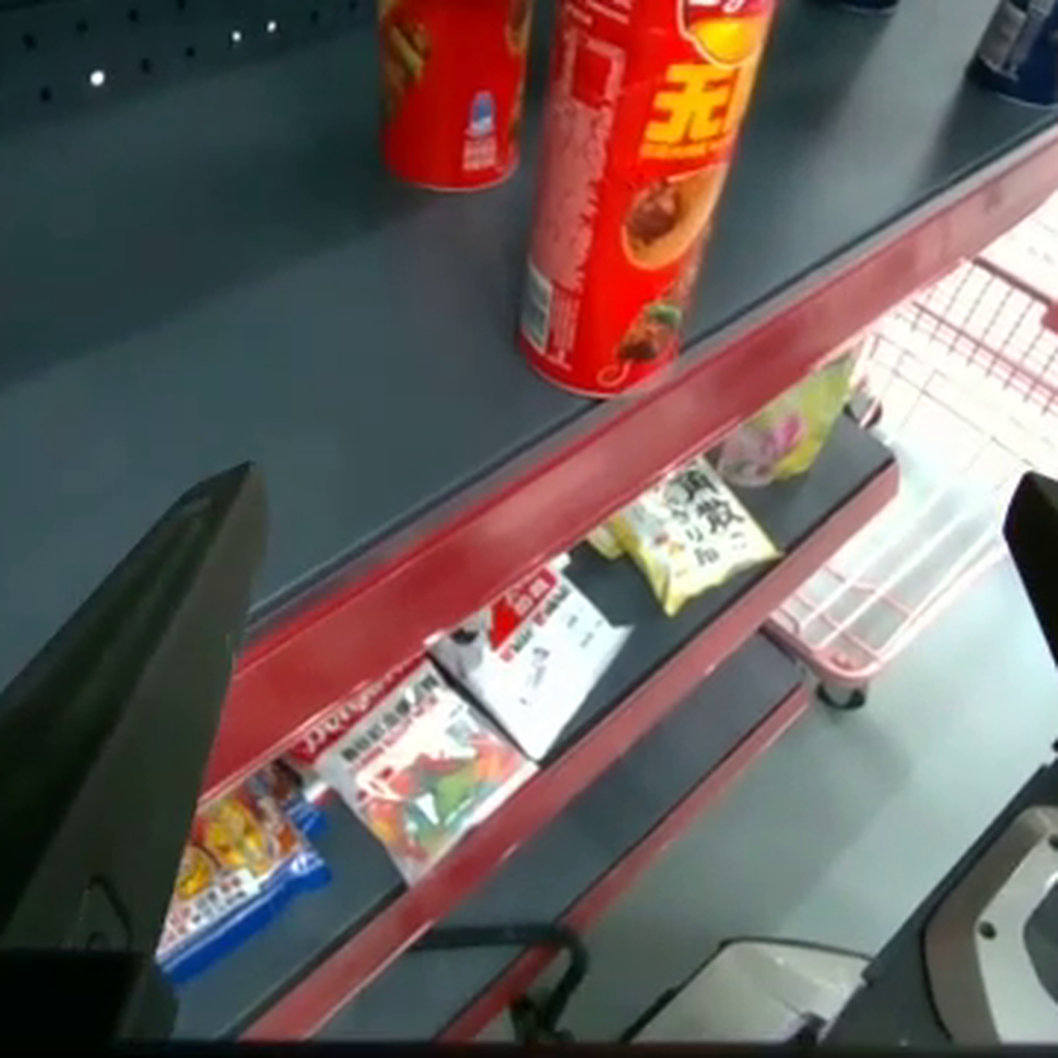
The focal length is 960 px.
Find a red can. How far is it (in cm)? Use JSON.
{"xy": [662, 57], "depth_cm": 28.9}
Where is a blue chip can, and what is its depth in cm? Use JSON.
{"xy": [1038, 42], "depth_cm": 56.7}
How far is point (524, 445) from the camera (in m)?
0.36
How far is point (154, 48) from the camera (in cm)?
46.6
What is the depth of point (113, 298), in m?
0.39
